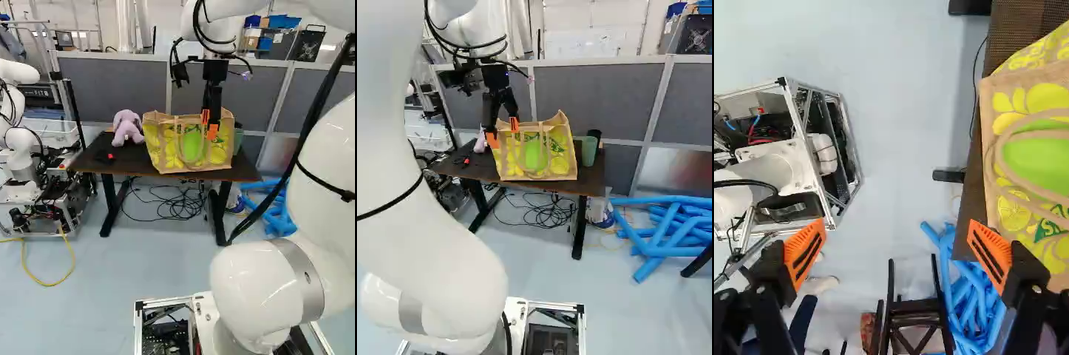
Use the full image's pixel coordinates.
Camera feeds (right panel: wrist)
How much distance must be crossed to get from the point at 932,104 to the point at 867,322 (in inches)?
79.35

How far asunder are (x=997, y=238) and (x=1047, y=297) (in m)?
0.047

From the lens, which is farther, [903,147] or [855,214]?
[855,214]

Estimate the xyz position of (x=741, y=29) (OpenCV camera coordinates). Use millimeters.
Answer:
(-847, -835, 1016)

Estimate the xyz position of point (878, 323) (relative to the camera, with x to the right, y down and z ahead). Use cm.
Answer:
(-11.4, 126.0, 147.5)

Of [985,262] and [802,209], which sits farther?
[802,209]

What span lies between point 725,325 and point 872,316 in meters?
2.100

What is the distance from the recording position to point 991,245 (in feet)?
0.434

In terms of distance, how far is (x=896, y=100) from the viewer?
1.076 metres

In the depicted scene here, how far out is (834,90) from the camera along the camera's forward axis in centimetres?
108.0

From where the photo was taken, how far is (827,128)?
822 mm

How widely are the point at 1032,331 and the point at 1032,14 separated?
602mm

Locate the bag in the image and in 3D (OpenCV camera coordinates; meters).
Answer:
[1053,165], at (0.335, -0.024, 0.354)

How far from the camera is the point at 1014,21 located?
1.314ft

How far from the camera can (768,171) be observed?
1.733 ft

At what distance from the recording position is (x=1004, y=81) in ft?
1.307

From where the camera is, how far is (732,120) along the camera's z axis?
2.187ft
